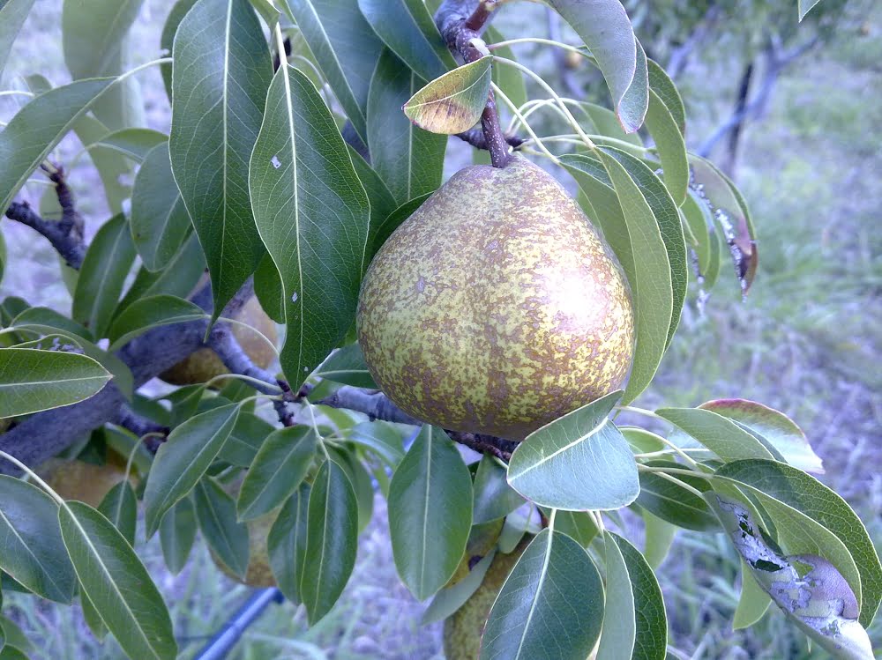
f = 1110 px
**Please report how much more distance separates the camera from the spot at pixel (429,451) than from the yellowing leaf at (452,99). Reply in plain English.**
Roughly 10.1 centimeters.

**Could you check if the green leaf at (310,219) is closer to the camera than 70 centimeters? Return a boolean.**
true

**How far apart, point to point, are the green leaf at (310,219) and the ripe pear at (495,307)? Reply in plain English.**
Estimated: 6.7 centimeters.

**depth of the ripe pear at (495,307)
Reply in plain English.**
About 30.2 centimeters from the camera.

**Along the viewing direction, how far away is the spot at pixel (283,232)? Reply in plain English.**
Looks like 32.6 centimeters.

